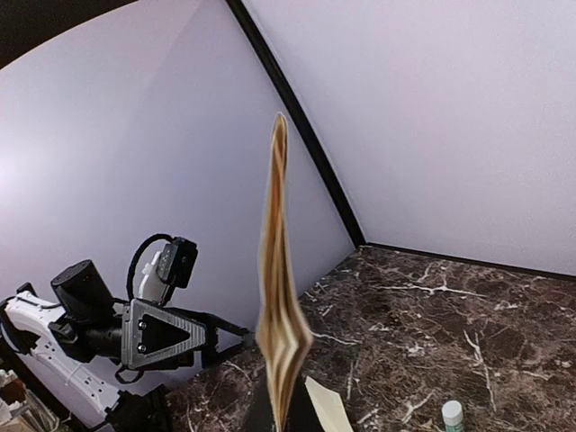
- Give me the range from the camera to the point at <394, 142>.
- 63.4 cm.
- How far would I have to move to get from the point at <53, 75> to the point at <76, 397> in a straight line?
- 82.7 cm.
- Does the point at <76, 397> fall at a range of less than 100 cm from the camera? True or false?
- True.
